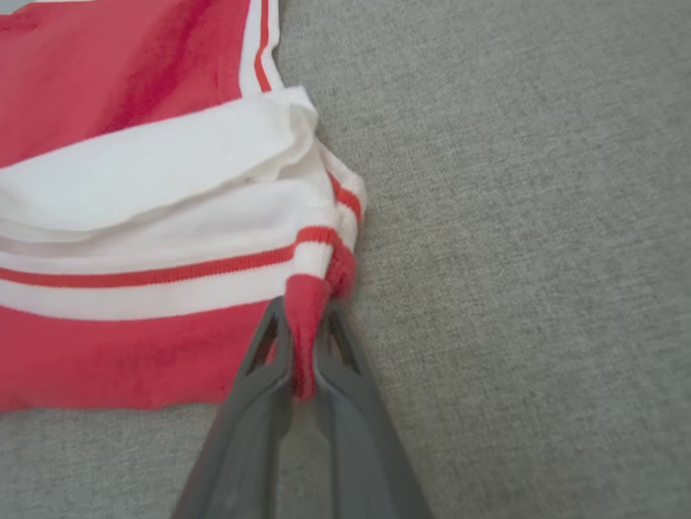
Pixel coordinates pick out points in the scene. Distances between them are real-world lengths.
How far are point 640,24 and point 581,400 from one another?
0.116m

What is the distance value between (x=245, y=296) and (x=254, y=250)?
0.012 m

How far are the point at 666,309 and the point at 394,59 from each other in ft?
0.358

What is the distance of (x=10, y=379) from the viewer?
0.110 m

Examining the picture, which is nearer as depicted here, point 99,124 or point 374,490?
point 374,490

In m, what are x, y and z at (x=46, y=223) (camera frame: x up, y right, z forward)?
(0.010, -0.081, 0.114)

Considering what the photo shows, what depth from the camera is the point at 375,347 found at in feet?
0.335

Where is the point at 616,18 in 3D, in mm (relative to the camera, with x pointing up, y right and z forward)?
(73, 82, 140)

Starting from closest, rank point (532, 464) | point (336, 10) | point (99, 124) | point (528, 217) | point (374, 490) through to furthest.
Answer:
1. point (374, 490)
2. point (532, 464)
3. point (528, 217)
4. point (99, 124)
5. point (336, 10)

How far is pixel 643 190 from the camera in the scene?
0.353ft

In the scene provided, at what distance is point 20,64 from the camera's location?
18.6cm

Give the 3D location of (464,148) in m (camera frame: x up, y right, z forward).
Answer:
(0.031, 0.033, 0.125)

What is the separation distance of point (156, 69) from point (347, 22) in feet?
0.242

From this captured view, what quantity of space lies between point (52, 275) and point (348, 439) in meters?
0.100

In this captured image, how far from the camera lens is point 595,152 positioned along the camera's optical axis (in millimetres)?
116

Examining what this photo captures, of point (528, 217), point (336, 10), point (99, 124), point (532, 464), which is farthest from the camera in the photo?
point (336, 10)

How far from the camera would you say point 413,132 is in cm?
13.2

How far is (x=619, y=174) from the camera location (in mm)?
111

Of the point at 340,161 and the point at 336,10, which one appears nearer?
the point at 340,161

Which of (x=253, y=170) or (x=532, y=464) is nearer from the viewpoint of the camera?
(x=532, y=464)

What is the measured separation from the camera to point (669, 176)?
0.108 metres

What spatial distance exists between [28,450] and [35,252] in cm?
5.5

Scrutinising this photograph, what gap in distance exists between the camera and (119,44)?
17.4cm
